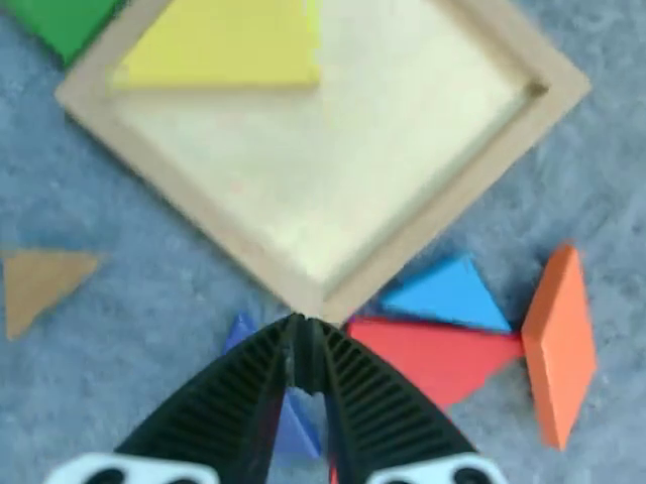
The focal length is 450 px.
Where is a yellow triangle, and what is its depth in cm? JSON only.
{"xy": [205, 42], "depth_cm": 13.6}
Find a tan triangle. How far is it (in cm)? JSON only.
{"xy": [38, 276], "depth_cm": 15.2}
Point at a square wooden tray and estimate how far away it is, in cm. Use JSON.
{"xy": [324, 184], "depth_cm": 15.2}
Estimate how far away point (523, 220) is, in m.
0.156
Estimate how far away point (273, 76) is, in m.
0.139
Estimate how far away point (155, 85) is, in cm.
14.4
